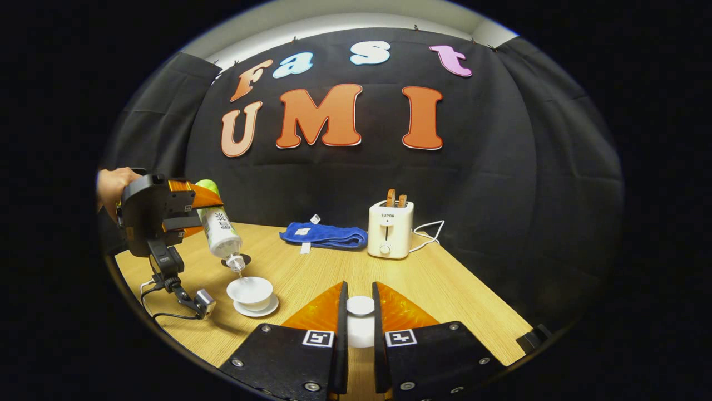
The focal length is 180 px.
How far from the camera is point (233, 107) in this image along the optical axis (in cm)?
66.7

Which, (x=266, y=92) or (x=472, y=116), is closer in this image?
(x=472, y=116)

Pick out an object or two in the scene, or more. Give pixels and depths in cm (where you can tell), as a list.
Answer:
- folded blue towel (325, 235): 63.0 cm
- small box (203, 303)
- bottle (221, 229)
- white teacup lid (360, 309)
- cream toaster (390, 229): 47.4 cm

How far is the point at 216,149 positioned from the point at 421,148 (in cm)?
106.4

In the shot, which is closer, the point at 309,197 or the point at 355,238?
the point at 355,238

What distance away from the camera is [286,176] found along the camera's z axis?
722 millimetres

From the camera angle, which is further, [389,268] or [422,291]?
[389,268]

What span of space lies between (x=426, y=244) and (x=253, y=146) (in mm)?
887

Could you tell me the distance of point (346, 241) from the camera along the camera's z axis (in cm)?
58.1

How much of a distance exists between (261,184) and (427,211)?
749 mm

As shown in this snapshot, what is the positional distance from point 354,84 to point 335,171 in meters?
0.437

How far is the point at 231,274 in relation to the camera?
33.6 cm

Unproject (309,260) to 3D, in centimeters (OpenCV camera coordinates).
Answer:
(-14.0, 18.5, 48.3)

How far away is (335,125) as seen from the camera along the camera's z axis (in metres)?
0.629

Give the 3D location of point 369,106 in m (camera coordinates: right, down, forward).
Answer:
(0.047, -0.432, 0.589)

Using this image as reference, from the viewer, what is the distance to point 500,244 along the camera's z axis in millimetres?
526

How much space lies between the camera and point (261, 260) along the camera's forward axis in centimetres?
44.9

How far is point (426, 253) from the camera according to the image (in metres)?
0.511
